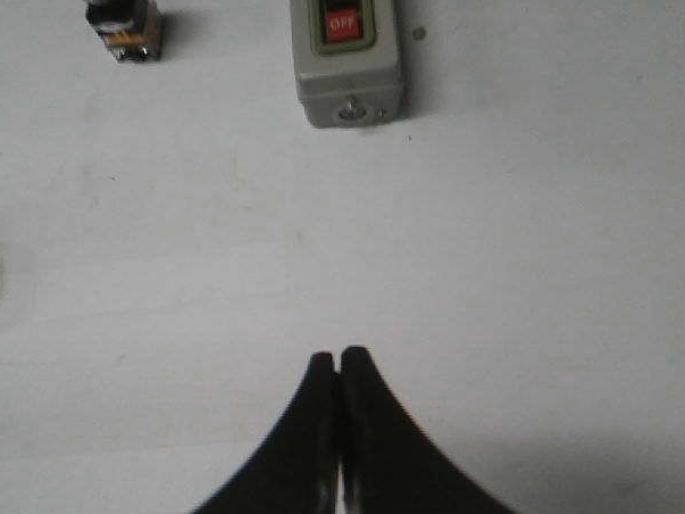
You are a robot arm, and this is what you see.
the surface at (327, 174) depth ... 33.3 centimeters
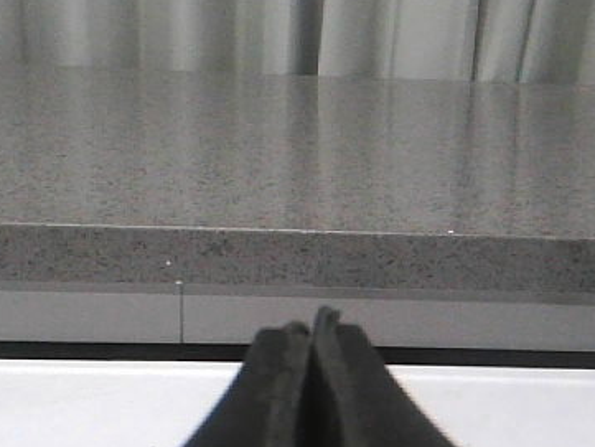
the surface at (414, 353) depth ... 56.4 centimeters
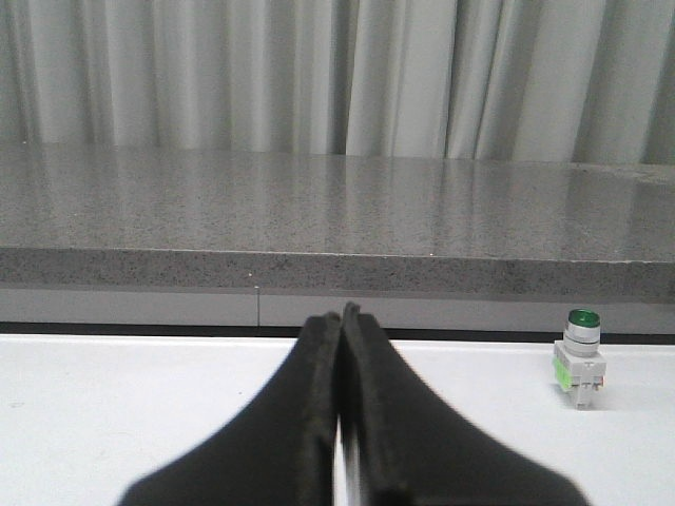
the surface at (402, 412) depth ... 7.6 centimeters
